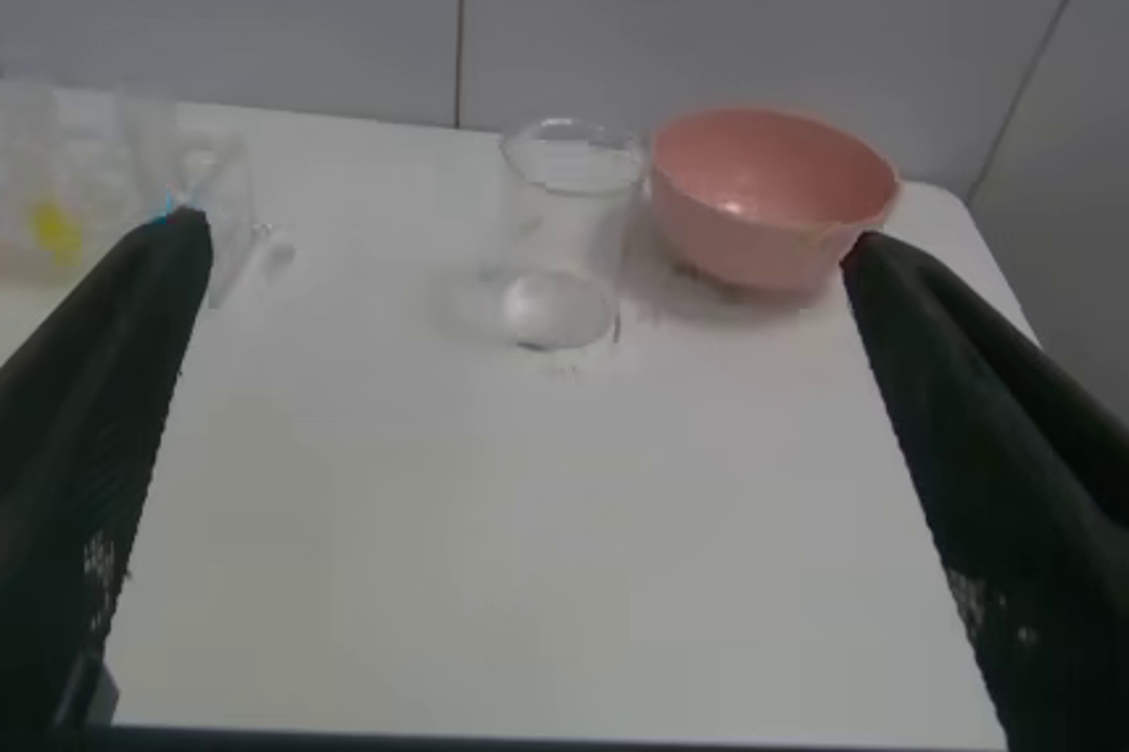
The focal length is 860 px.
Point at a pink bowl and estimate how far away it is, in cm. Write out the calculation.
Position in the image: (774, 186)
Endpoints: (652, 199), (892, 199)
Size in pixels = 892 - 652 = 240 px
Real size ~ 14.6 cm
Distance from the camera = focal length * real size / size in pixels = 860 * 14.6 / 240 = 52.3 cm
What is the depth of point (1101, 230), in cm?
63.4
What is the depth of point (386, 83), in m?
0.673
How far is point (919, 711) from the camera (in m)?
0.332
